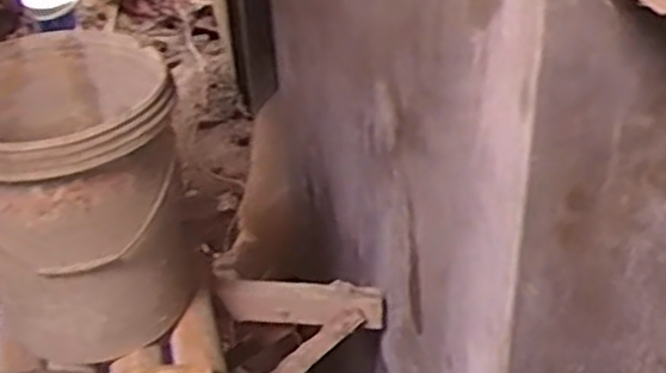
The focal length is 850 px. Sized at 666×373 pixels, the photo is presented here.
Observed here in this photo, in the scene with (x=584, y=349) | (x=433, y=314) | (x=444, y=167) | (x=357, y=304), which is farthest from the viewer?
(x=357, y=304)

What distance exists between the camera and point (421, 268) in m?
1.159

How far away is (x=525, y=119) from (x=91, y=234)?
2.055 feet

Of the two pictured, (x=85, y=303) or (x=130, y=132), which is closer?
(x=130, y=132)

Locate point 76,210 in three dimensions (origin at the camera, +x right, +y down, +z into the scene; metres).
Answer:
(-0.321, 0.030, 1.067)

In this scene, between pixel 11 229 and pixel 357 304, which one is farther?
pixel 357 304

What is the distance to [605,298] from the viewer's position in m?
0.833

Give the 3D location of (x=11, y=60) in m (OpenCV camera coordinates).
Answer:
(-0.463, -0.182, 1.224)

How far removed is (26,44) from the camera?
1.230 m

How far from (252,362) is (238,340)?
0.066 meters

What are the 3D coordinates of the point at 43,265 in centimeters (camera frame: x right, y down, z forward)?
(-37.6, 10.2, 110.8)

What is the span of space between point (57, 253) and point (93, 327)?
13.8 cm

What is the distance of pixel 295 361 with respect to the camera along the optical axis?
1.438 m

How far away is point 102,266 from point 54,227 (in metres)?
0.090

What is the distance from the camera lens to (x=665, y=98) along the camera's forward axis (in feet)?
2.313

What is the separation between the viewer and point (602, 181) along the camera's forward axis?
74.5 cm

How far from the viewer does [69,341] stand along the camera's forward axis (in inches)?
46.75

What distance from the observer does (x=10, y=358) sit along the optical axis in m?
1.224

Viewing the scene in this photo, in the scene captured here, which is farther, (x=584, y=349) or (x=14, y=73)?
(x=14, y=73)

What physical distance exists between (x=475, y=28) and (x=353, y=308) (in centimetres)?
72.4

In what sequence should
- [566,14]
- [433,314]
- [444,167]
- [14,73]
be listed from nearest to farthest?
[566,14]
[444,167]
[433,314]
[14,73]

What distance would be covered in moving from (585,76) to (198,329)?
79.3 centimetres

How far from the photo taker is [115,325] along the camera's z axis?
3.900ft
